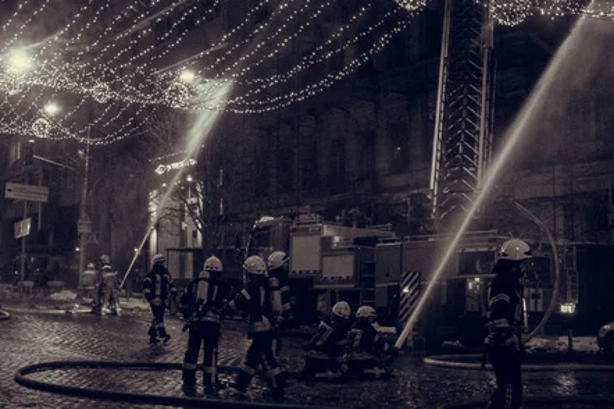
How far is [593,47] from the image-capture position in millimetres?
27131

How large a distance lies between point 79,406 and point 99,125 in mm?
41876

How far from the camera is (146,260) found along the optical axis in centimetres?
4757

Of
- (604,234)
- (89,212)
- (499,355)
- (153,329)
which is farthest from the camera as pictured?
(89,212)

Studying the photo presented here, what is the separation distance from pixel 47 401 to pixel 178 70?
36127 millimetres

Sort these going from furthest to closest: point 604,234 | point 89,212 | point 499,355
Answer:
point 89,212
point 604,234
point 499,355

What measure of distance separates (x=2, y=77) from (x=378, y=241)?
1622cm

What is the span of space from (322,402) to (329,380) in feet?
7.11

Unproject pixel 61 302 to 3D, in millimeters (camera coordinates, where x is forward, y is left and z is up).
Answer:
(34788, 10308, -4120)

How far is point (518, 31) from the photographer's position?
2788 centimetres

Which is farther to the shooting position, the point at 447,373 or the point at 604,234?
the point at 604,234

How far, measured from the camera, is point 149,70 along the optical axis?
47.7 m

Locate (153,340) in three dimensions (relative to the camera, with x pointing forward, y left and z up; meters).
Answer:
(17.52, 3.23, -2.85)

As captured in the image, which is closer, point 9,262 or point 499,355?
point 499,355

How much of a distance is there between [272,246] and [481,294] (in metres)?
6.31

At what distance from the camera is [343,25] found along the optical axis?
36.2m

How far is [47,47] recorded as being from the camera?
4880cm

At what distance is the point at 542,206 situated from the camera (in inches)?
1091

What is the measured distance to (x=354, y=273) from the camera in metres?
19.6

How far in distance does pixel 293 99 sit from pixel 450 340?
20803 millimetres

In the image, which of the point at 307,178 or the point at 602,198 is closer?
the point at 602,198

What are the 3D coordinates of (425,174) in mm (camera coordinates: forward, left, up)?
(31647, -4477, 1133)

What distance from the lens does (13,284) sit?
4213 centimetres
